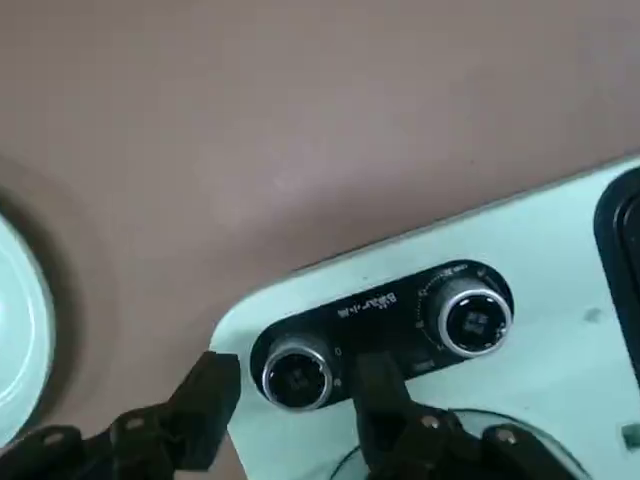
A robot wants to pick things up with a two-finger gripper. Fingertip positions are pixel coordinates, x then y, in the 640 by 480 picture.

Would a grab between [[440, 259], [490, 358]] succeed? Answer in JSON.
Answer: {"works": true}

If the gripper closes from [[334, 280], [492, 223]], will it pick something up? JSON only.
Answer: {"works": false, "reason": "misses"}

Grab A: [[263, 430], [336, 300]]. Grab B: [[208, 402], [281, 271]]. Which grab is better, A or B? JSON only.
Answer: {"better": "A", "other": "misses"}

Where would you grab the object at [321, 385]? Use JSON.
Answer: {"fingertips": [[246, 354], [360, 376]]}

